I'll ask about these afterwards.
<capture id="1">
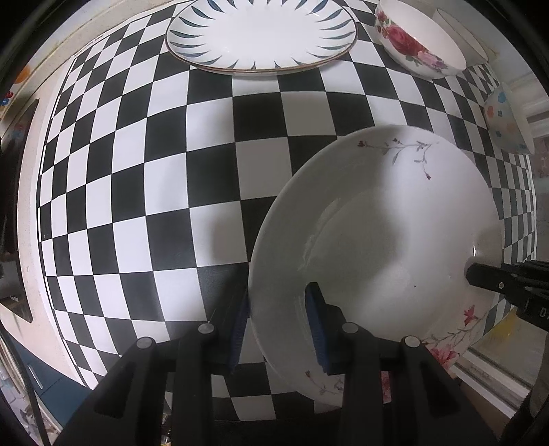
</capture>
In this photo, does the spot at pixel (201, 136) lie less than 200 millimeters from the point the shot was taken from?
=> yes
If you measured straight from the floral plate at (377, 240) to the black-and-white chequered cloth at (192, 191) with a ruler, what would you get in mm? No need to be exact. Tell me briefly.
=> ~127 millimeters
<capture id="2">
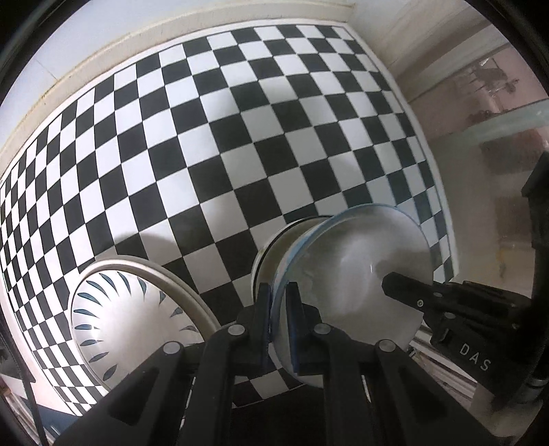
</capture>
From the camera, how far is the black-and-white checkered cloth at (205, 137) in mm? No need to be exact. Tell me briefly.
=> Looks like 209 millimeters.
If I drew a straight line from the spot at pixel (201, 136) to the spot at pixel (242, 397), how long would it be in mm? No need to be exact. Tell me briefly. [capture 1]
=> Somewhere around 210 millimeters.
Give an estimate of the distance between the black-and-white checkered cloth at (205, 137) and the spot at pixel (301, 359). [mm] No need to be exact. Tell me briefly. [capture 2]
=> Roughly 229 millimeters in a straight line.
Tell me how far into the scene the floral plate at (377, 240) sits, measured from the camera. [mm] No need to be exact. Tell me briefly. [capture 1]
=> Approximately 129 millimeters.
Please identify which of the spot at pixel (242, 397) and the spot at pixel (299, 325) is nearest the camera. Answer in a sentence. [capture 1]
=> The spot at pixel (299, 325) is closer to the camera.
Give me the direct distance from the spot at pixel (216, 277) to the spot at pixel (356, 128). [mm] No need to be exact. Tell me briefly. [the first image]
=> approx 146 millimeters
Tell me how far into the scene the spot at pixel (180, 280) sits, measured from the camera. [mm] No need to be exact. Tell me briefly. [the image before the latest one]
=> Depth: 133 millimeters.
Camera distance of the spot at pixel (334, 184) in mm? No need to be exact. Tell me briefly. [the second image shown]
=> Looks like 237 millimeters.
